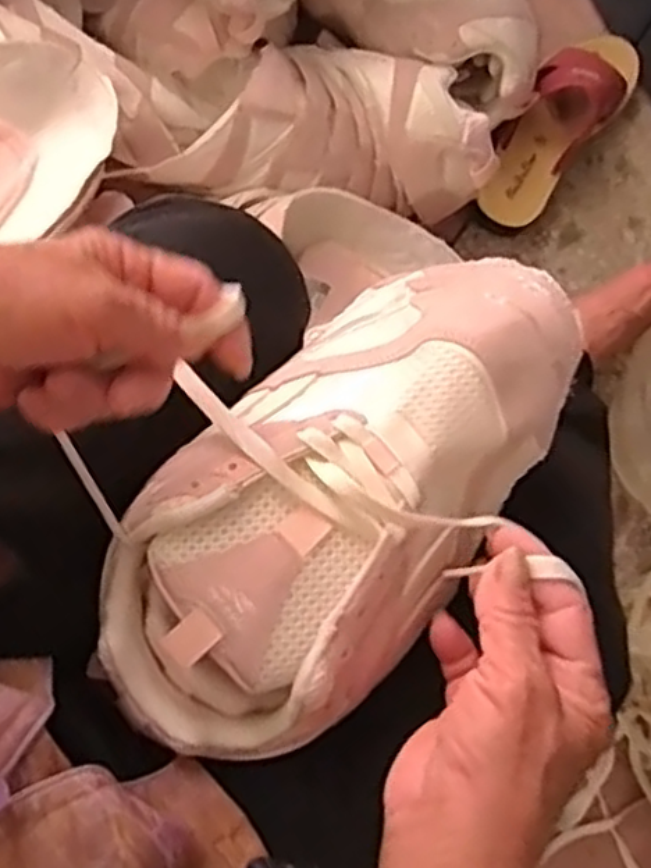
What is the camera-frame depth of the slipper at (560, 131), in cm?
82.8
